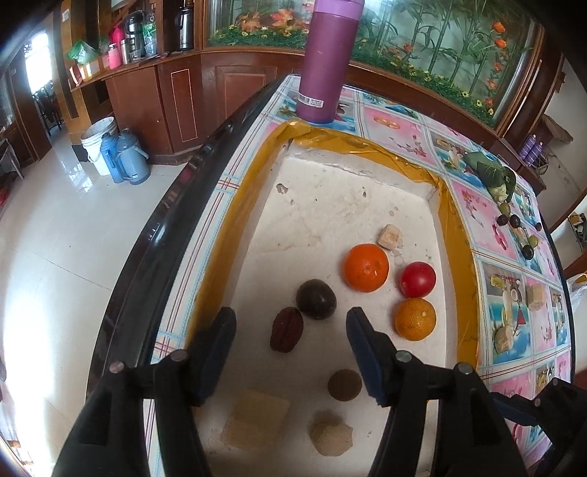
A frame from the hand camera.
Operator: Distance from camera: which is greater, the red tomato at (417,279) or the small brown ball at (344,383)?
Robot: The red tomato
Operator: I need to know: is the purple flask at (326,66) nearer the camera than the dark purple round fruit at (316,299) is? True or false?
Robot: False
Operator: If I'm looking through this camera, how far away is the deep orange tangerine at (365,267) (mm)?
Robot: ~146 mm
Operator: how far away is the deep orange tangerine at (365,267) from the spot at pixel (407,207)
Answer in mm.
Robot: ~120 mm
Operator: In this image, is the shallow tray at (234,235) over 260 mm away from the camera? True or false?
Robot: False
Operator: Work out which of the spot at pixel (407,207) and the spot at pixel (257,183) is closer to the camera.
Robot: The spot at pixel (257,183)
